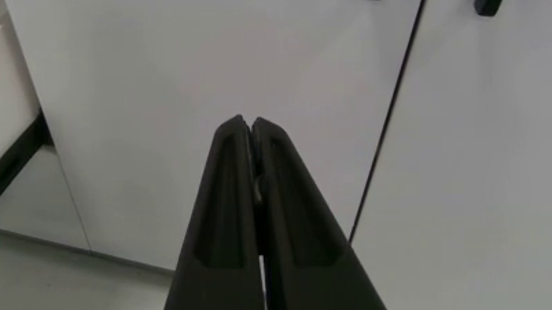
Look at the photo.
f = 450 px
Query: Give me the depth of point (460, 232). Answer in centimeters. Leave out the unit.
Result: 49.1
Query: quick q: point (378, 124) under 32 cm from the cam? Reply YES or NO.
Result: NO.
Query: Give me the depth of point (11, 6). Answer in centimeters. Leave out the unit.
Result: 41.2
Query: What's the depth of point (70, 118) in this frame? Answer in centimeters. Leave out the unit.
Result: 50.2
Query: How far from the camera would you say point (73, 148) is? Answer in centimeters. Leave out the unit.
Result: 53.7
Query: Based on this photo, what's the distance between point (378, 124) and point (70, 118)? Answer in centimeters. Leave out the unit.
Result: 34.2
